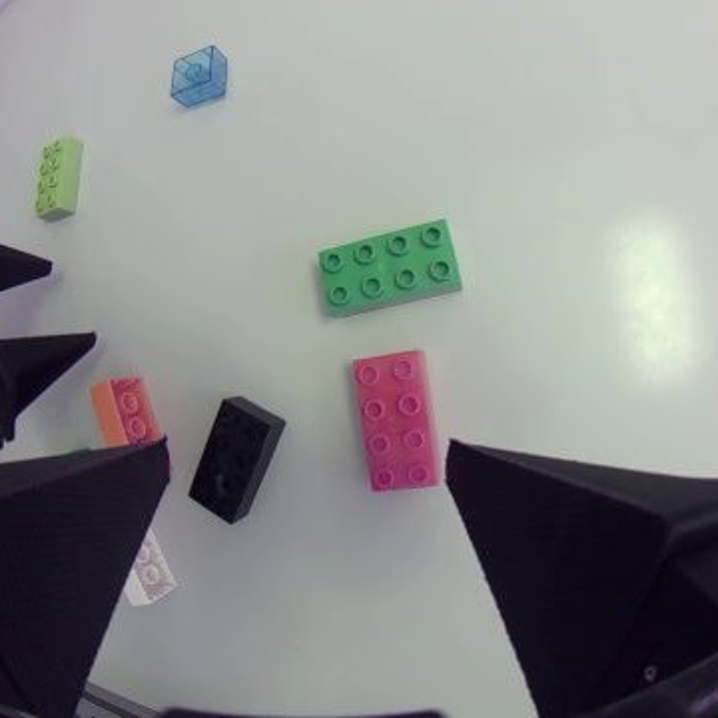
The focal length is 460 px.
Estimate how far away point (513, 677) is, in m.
0.185
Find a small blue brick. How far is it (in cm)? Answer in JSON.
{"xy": [200, 70], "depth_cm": 24.6}
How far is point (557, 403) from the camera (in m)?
0.191
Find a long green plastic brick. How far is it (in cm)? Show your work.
Position in the image: (385, 270)
Edges: (324, 286), (453, 253)
Apparent span = sqrt((453 - 324)^2 + (286 - 253)^2) = 133 px
Physical span: about 6.2 cm
Distance from the camera = focal length * physical span / apparent span = 460 * 6.2 / 133 = 21.4 cm
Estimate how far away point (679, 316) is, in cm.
16.8
